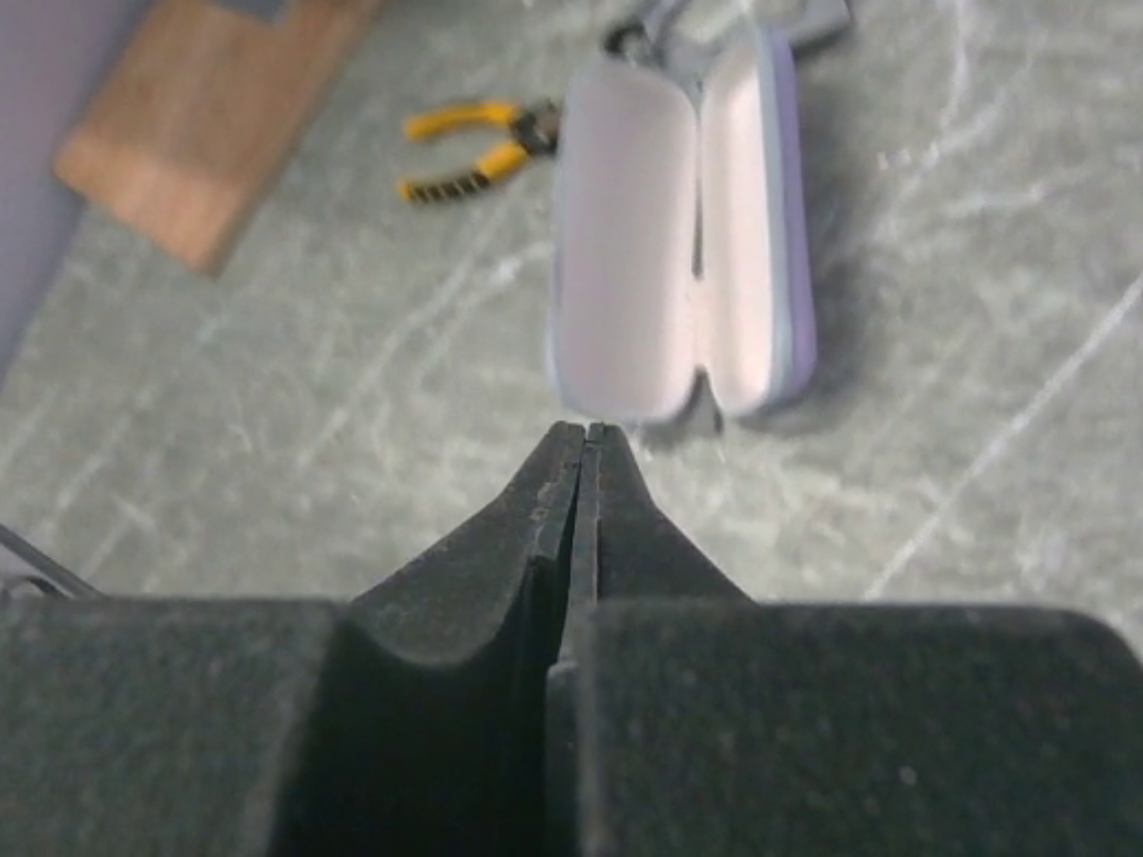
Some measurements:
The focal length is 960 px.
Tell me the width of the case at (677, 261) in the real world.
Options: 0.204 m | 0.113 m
0.113 m
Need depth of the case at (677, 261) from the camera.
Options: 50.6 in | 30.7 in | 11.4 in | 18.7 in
18.7 in
